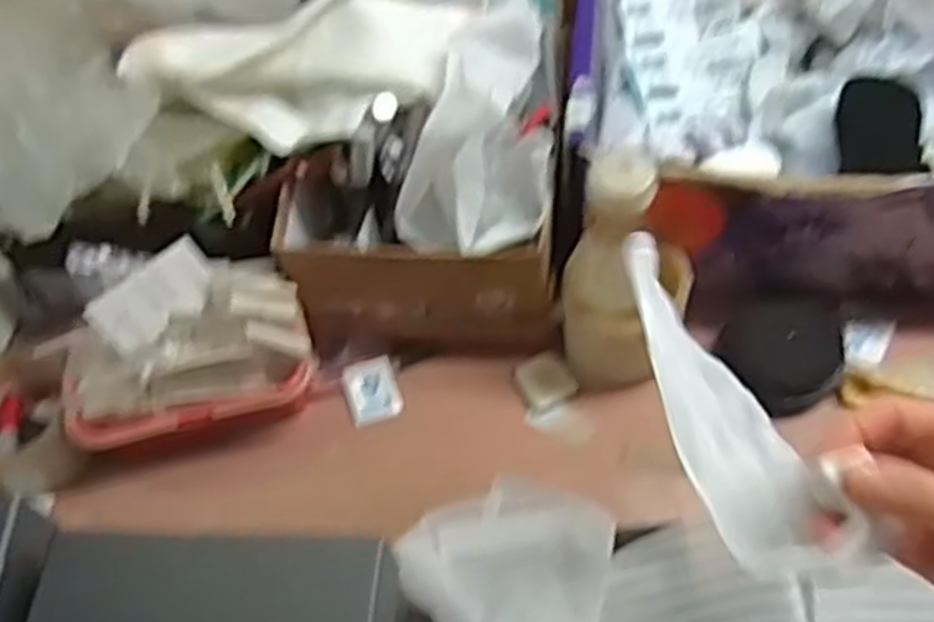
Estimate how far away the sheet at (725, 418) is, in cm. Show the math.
Edge pixels: (624, 249), (864, 562)
Real size ~ 18.3 cm
Size in the image = sqrt((864 - 624)**2 + (562 - 249)**2) = 394 px
Focal length ~ 900 px
Distance = focal length * real size / size in the image = 900 * 18.3 / 394 = 41.8 cm
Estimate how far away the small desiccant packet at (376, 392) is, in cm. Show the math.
Edge pixels: (361, 361), (380, 422)
Real size ~ 4.9 cm
Size in the image = sqrt((380 - 361)**2 + (422 - 361)**2) = 64 px
Distance = focal length * real size / size in the image = 900 * 4.9 / 64 = 68.9 cm
